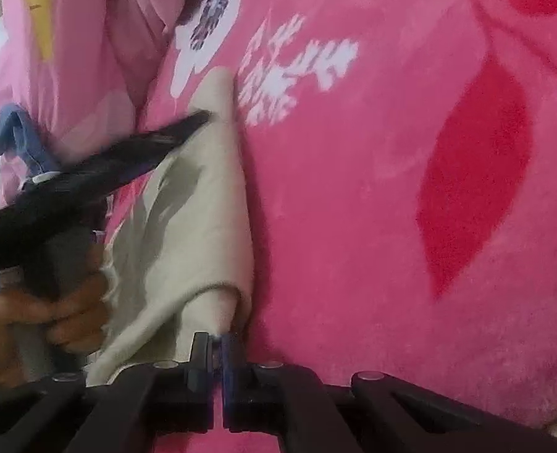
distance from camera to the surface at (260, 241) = 21.4 centimetres
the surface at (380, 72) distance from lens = 17.7 centimetres
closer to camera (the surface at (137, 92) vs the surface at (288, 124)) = The surface at (288, 124)
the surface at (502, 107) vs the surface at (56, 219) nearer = The surface at (502, 107)
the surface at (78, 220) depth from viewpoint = 26.3 centimetres
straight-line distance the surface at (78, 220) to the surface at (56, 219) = 2.0 centimetres
